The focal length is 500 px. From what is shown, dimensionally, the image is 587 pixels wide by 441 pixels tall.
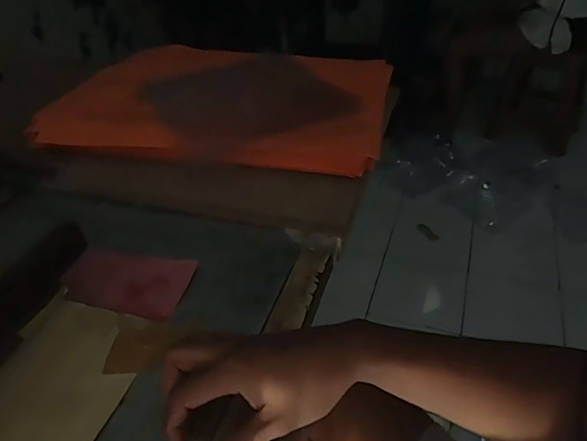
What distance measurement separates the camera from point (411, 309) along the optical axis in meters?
1.653

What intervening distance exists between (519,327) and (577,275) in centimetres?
28.9

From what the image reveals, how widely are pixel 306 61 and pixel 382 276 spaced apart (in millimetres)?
987

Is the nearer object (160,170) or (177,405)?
(177,405)

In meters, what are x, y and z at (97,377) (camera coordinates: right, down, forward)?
(-0.173, 0.138, 0.442)

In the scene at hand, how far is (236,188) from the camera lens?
2.166ft

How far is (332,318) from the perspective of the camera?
1603 mm

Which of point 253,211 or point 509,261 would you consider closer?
point 253,211

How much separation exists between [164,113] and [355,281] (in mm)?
1060

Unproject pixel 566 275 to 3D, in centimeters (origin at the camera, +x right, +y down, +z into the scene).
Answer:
(97.7, 19.6, 178.8)

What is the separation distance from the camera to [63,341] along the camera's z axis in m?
0.481

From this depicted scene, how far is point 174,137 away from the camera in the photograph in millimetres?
739

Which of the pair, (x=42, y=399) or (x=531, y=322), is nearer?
(x=42, y=399)

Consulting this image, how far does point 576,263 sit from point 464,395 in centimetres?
171.1

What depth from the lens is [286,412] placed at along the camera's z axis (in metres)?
0.366

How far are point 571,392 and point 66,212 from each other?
59.3cm

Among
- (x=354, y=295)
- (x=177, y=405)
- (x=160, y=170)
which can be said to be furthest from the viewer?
(x=354, y=295)

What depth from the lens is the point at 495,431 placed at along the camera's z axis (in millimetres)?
424

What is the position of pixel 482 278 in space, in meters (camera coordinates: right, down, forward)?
(0.678, 0.205, 1.789)

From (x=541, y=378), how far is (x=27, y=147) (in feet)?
2.385

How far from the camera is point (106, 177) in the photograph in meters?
0.687

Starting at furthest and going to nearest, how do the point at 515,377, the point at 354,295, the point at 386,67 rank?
1. the point at 354,295
2. the point at 386,67
3. the point at 515,377

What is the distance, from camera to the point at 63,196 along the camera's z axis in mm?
669
